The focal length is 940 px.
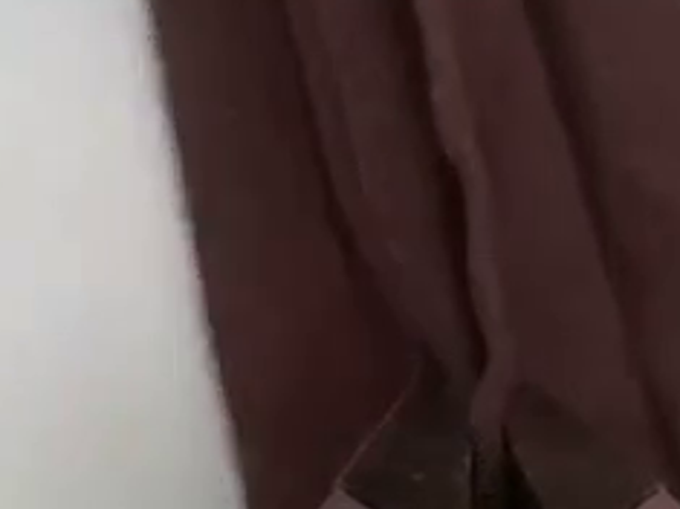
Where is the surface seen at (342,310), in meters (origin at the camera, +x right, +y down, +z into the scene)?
(0.000, 0.008, 0.125)

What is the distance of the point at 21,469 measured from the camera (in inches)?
4.62

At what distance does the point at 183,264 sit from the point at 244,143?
1.9 cm

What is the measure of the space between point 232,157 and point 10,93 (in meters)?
0.03

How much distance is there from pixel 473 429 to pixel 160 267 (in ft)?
0.18

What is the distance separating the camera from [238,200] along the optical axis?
5.00 inches

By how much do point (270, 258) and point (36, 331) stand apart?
32mm

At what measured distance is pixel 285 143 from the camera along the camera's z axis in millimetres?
129

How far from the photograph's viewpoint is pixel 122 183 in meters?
0.13

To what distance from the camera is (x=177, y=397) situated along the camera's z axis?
0.12 m

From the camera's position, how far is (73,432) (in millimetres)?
119

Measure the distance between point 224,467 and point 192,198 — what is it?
0.04 meters

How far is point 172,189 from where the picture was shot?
0.415 feet

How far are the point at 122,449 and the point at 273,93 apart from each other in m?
0.05

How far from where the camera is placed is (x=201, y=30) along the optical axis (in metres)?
0.13

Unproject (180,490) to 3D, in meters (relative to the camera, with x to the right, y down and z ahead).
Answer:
(-0.020, 0.030, 0.119)

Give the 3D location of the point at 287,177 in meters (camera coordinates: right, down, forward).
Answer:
(-0.007, -0.011, 0.128)

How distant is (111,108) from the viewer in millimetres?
128
